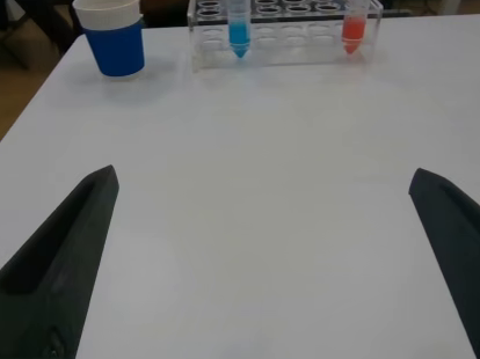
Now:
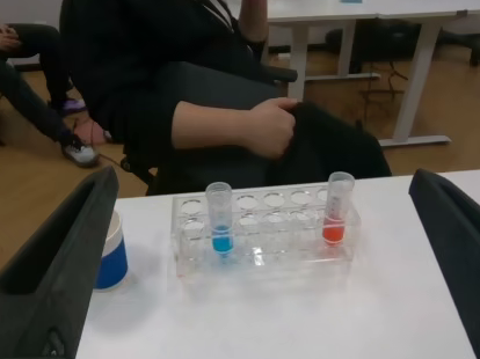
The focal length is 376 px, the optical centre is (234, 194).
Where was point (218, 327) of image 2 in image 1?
[232, 101]
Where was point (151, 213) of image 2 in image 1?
[169, 36]
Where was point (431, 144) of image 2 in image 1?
hidden
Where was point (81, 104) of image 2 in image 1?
hidden
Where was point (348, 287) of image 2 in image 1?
[366, 81]
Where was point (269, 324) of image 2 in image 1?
[284, 101]
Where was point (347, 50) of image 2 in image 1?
out of view
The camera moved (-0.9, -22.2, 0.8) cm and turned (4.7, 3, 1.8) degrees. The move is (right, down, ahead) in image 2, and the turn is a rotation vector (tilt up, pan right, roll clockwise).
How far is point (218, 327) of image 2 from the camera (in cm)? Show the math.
Match in image 1: (232, 101)
Lens distortion: small
Without the rotation = (232, 101) rotated by (-4.7, -3, -1.8) degrees = (210, 133)
Shift in y = 133 - 327 = -194 px
Pixels from centre = 133 - 194 = -61 px
Depth = (focal length * move down - pixels from centre * move ahead) / shift = (376 * (-22.2) - (-61) * 0.8) / (-194) = (-8347.2 - (-48.8)) / (-194) = -8298.4 / (-194) = 42.8 cm
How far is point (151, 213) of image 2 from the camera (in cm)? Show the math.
Match in image 1: (169, 36)
Lens distortion: small
Without the rotation = (169, 36) rotated by (-4.7, -3, -1.8) degrees = (146, 72)
Shift in y = 72 - 213 = -141 px
Pixels from centre = 72 - 194 = -122 px
Depth = (focal length * move down - pixels from centre * move ahead) / shift = (376 * (-22.2) - (-122) * 0.8) / (-141) = (-8347.2 - (-97.6)) / (-141) = -8249.6 / (-141) = 58.5 cm
